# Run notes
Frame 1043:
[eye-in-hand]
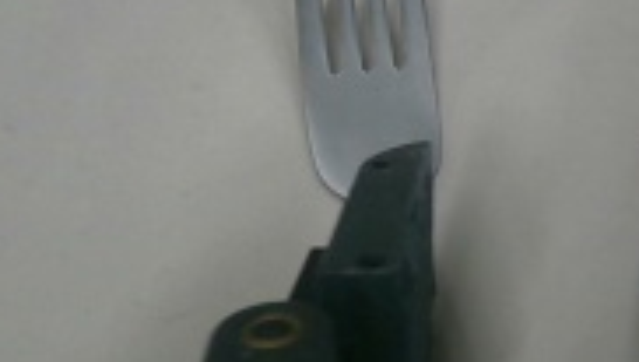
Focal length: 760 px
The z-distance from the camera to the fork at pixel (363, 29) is 14.6 centimeters.
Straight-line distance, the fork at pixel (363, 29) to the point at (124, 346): 6.9 centimeters.
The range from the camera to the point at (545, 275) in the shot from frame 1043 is 13.3 centimeters.
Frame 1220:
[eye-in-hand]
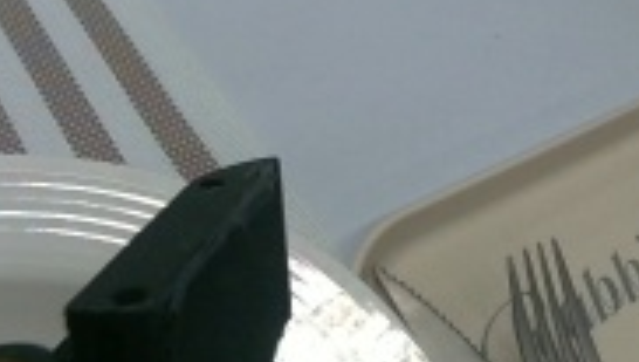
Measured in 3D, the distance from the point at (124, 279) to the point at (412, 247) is 16.3 centimeters.
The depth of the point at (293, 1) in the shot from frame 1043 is 14.8 centimeters.
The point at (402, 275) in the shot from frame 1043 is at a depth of 7.5 centimeters.
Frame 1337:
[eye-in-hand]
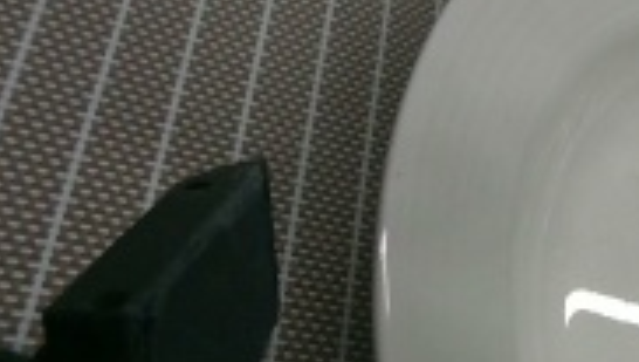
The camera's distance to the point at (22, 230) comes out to 13.1 centimeters.
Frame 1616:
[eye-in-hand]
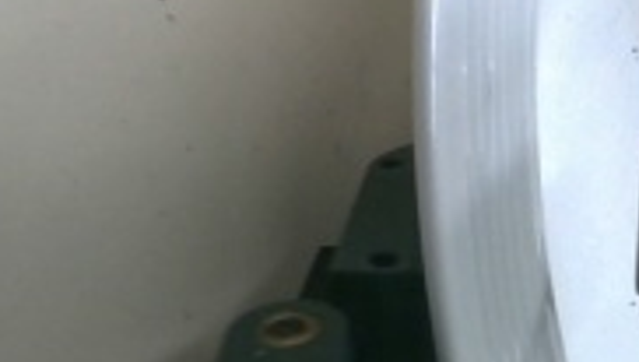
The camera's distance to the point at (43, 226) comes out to 8.3 centimeters.
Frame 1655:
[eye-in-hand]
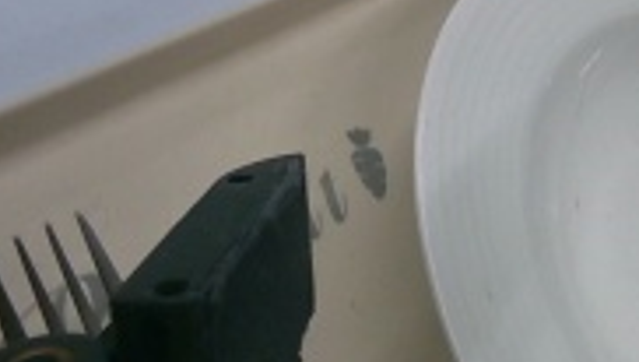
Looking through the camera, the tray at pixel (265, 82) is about 20.2 centimeters away.
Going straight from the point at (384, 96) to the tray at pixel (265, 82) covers 3.2 centimeters.
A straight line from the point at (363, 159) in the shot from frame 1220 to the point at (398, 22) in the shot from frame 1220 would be 7.6 centimeters long.
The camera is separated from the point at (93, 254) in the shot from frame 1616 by 8.6 centimeters.
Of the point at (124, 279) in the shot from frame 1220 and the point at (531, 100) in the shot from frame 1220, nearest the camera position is the point at (124, 279) in the shot from frame 1220.
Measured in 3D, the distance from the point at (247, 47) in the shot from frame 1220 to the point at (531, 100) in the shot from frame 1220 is 10.8 centimeters.
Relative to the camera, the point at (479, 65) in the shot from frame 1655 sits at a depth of 17.6 centimeters.
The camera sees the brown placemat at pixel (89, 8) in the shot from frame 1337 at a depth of 14.6 centimeters.
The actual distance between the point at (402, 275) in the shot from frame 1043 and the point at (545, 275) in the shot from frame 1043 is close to 6.7 centimeters.
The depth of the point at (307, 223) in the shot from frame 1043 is 13.7 centimeters.
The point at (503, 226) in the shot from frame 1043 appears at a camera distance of 13.6 centimeters.
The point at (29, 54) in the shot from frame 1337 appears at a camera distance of 14.0 centimeters.
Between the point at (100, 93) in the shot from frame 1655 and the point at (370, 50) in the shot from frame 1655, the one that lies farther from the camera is the point at (370, 50) in the shot from frame 1655.
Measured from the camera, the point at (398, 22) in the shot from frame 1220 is 30.5 centimeters away.
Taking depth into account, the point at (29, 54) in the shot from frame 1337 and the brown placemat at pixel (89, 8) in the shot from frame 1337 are 1.4 centimeters apart.
